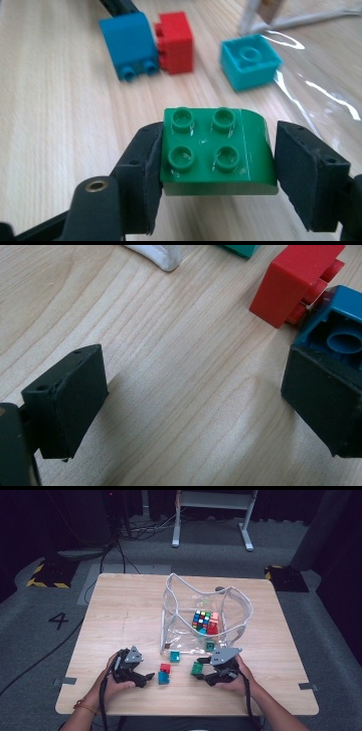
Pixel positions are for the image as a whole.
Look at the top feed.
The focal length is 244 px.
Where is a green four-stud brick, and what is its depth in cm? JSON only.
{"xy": [214, 145], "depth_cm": 9.0}
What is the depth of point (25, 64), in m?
0.184
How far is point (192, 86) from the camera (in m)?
0.176
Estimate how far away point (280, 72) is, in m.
0.185
